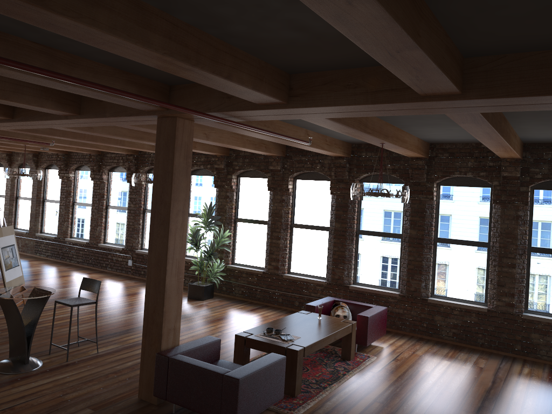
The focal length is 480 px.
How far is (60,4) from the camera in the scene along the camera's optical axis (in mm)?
2353

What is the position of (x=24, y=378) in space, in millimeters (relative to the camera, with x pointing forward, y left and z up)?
(5536, 2915, -2246)

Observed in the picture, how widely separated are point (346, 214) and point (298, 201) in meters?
1.21

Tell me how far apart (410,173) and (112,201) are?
830 centimetres

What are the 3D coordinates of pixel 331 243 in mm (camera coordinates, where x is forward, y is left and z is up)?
(9351, -1093, -1145)

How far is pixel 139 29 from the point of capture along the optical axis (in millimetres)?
2781

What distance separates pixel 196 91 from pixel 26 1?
8.66 feet

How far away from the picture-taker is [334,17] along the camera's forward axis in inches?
85.0

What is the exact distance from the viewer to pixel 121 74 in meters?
4.48

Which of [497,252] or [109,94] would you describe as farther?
[497,252]

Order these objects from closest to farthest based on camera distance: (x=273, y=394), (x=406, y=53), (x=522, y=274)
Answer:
1. (x=406, y=53)
2. (x=273, y=394)
3. (x=522, y=274)

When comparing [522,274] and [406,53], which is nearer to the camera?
[406,53]

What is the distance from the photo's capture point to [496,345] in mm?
7697

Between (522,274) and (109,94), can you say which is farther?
(522,274)

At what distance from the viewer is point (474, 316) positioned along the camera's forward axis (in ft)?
25.9

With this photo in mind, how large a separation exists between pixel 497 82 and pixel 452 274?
5625 mm

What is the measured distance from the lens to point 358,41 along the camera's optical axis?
8.06 ft

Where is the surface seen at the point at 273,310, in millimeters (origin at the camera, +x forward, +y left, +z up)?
(9605, 49, -2520)

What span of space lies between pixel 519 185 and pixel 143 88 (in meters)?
5.97

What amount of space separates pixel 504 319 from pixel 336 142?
4006mm

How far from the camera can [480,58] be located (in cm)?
342

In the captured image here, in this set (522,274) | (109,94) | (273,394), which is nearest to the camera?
(109,94)

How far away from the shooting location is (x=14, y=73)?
12.2 feet
